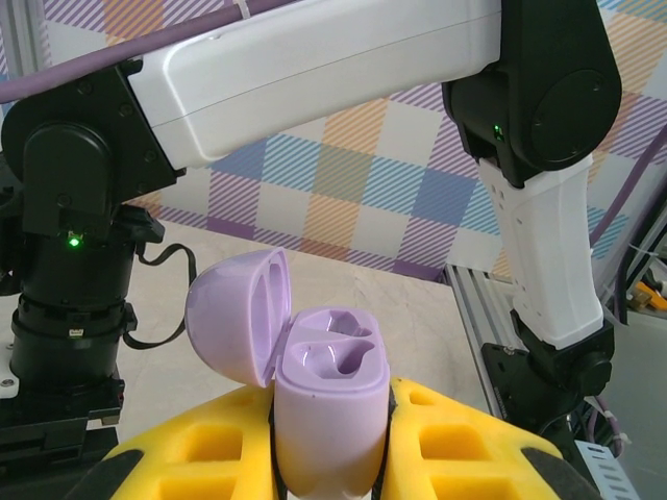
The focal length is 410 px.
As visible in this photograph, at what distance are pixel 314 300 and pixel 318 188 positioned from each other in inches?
8.72

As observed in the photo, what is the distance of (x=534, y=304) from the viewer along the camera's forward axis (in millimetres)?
348

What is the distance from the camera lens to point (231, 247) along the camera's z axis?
0.642m

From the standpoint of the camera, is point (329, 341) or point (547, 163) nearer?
point (329, 341)

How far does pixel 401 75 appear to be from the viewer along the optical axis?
0.676ft

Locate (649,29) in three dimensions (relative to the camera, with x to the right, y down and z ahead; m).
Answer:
(0.437, -0.301, 0.552)

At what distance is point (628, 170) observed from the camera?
0.641m

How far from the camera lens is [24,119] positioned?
0.565 feet

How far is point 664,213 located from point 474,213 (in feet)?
0.963

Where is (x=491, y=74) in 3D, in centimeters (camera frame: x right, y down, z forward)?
(9.1, -9.8, 22.6)

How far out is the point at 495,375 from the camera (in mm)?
501

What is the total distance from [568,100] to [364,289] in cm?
43.3

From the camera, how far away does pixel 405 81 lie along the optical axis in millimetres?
208

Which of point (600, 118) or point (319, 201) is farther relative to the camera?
point (319, 201)

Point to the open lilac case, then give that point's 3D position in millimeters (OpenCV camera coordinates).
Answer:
(331, 365), at (1, 21, 74)

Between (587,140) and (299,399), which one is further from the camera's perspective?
(587,140)

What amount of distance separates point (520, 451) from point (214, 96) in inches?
7.27

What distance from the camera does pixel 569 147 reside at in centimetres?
23.0
